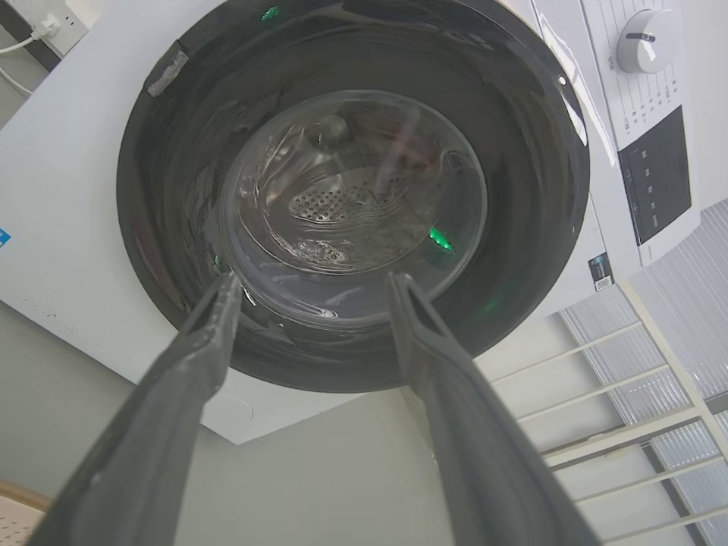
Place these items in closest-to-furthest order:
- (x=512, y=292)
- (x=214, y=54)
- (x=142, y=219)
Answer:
(x=214, y=54) < (x=142, y=219) < (x=512, y=292)

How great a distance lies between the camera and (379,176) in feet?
1.479

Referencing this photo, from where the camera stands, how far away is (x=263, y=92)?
32.8 cm

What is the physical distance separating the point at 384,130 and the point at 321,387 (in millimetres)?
356

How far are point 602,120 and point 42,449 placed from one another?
79.9 centimetres

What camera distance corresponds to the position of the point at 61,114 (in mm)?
330

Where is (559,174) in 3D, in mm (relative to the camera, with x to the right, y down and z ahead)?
(199, -101, 398)

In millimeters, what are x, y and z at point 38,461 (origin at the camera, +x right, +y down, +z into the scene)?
(-422, 248, 430)

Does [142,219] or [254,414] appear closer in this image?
[142,219]

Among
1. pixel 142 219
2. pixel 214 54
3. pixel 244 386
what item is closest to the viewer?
pixel 214 54

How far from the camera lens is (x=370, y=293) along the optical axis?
1.752 feet

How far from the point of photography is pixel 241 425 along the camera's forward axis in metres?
0.687

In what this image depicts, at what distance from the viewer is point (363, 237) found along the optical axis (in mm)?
502

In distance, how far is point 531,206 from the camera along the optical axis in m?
0.419

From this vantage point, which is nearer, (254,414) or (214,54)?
(214,54)

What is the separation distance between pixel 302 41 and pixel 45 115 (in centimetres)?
27.3

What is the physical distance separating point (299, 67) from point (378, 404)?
134.2cm

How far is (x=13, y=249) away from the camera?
0.414 m

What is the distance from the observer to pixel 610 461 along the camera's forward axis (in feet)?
7.652

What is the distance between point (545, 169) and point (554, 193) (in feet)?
0.102

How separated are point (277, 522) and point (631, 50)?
93.6cm

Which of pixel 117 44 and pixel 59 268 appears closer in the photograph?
pixel 117 44

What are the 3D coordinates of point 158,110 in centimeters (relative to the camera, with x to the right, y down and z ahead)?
(-18.6, -14.8, 31.2)
